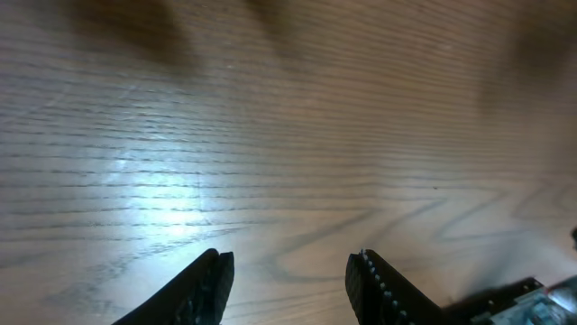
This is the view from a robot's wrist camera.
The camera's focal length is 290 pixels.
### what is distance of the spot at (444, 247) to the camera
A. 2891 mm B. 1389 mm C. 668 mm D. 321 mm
D

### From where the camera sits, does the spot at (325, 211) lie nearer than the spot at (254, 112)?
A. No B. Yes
A

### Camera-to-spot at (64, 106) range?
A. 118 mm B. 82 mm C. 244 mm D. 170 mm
A

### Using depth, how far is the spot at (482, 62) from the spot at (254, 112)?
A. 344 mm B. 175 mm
B

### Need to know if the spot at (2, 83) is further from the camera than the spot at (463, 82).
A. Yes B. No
B

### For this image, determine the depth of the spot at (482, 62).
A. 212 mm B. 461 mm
A

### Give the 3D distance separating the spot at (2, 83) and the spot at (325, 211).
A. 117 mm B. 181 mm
B

